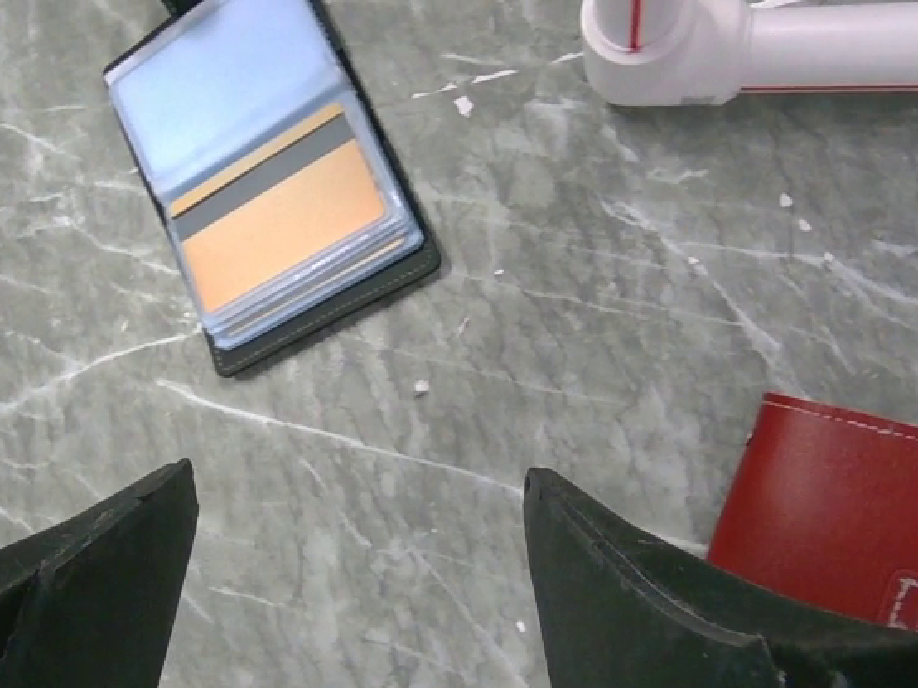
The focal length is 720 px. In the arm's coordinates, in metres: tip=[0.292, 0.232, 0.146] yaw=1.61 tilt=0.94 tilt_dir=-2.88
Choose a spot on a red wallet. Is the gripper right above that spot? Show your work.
Red wallet: at (892, 514)
Spot straight below the gripper: (472, 455)
Error right in the picture: about 0.131 m
Error up in the picture: about -0.014 m
Picture right, in the arm's axes = (cos(yaw), sin(yaw)) = (cos(1.61), sin(1.61)) = (-0.039, 0.999)
Picture up, in the arm's axes = (-sin(yaw), cos(yaw)) = (-0.999, -0.039)
Move = error right * picture right + error up * picture up = 0.131 * (-0.039, 0.999) + (-0.014) * (-0.999, -0.039) = (0.009, 0.131) m
Goal = tip + move = (0.292, 0.232) + (0.009, 0.131) = (0.301, 0.363) m
Distance to move = sqrt(0.009^2 + 0.131^2) = 0.131 m
Lined up (within 0.02 m)? 0.131 >= 0.02, so no
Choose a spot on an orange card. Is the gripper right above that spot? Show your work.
Orange card: at (284, 224)
Spot straight below the gripper: (472, 455)
Error right in the picture: about -0.071 m
Error up in the picture: about 0.092 m
Picture right, in the arm's axes = (cos(yaw), sin(yaw)) = (cos(1.61), sin(1.61)) = (-0.039, 0.999)
Picture up, in the arm's axes = (-sin(yaw), cos(yaw)) = (-0.999, -0.039)
Move = error right * picture right + error up * picture up = -0.071 * (-0.039, 0.999) + 0.092 * (-0.999, -0.039) = (-0.089, -0.075) m
Goal = tip + move = (0.292, 0.232) + (-0.089, -0.075) = (0.203, 0.157) m
Distance to move = sqrt((-0.089)^2 + (-0.075)^2) = 0.116 m
Lined up (within 0.02 m)? 0.116 >= 0.02, so no
